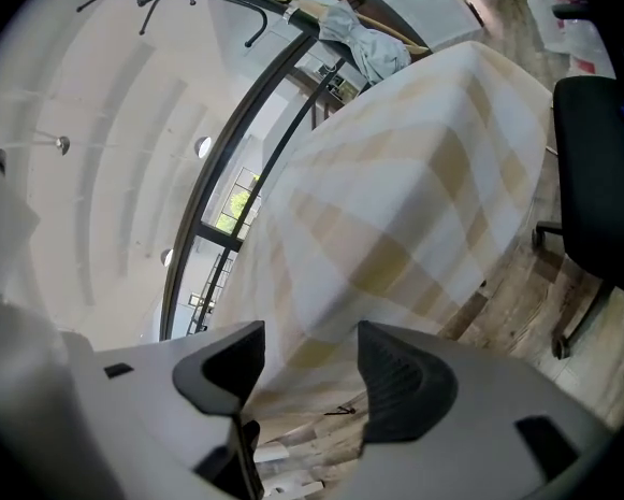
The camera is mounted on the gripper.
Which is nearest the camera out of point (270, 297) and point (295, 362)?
point (295, 362)
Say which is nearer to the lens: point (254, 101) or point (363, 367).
point (363, 367)
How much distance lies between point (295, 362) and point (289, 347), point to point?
0.011 meters
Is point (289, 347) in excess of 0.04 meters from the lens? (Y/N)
Y
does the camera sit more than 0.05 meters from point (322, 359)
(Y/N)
Y
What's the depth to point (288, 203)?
0.218 meters
